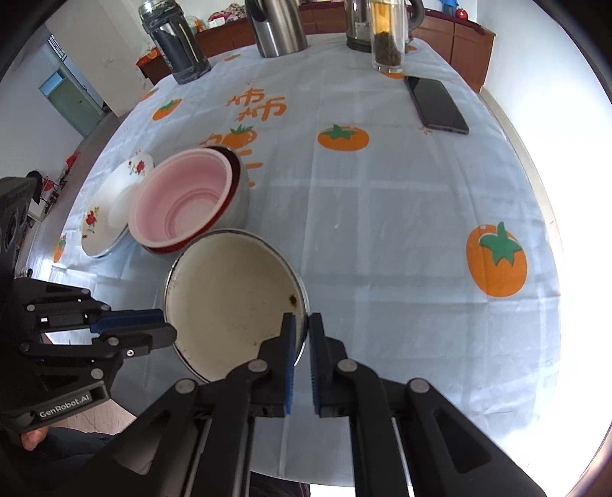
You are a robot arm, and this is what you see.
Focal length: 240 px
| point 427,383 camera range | 7 cm |
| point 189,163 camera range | 22 cm |
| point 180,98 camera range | 43 cm |
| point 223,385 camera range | 7 cm |
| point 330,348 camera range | 9 cm |
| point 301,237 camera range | 22 cm |
